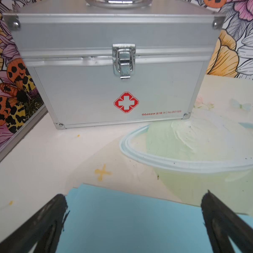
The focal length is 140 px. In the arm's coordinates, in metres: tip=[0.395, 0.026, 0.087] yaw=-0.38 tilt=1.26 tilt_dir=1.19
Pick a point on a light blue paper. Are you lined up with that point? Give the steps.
Light blue paper: at (130, 219)
Spot straight below the gripper: (134, 229)
Gap right in the picture: about -0.005 m
Gap up in the picture: about 0.009 m
Picture right, in the arm's axes = (cos(yaw), sin(yaw)) = (cos(-0.38), sin(-0.38)) = (0.929, -0.371)
Picture up, in the arm's axes = (-sin(yaw), cos(yaw)) = (0.371, 0.929)
Move = gap right * picture right + gap up * picture up = -0.005 * (0.929, -0.371) + 0.009 * (0.371, 0.929) = (-0.001, 0.010) m
Goal = tip + move = (0.395, 0.026) + (-0.001, 0.010) = (0.394, 0.036) m
Length of the move = sqrt((-0.001)^2 + 0.010^2) = 0.010 m
Lined up (within 0.02 m)? 0.010 < 0.02, so yes
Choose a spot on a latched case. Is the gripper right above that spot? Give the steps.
Latched case: at (113, 91)
Spot straight below the gripper: (134, 229)
Gap right in the picture: about -0.033 m
Gap up in the picture: about 0.144 m
Picture right, in the arm's axes = (cos(yaw), sin(yaw)) = (cos(-0.38), sin(-0.38)) = (0.929, -0.371)
Picture up, in the arm's axes = (-sin(yaw), cos(yaw)) = (0.371, 0.929)
Move = gap right * picture right + gap up * picture up = -0.033 * (0.929, -0.371) + 0.144 * (0.371, 0.929) = (0.023, 0.146) m
Goal = tip + move = (0.395, 0.026) + (0.023, 0.146) = (0.418, 0.172) m
Length of the move = sqrt(0.023^2 + 0.146^2) = 0.148 m
Lined up (within 0.02 m)? 0.148 >= 0.02, so no
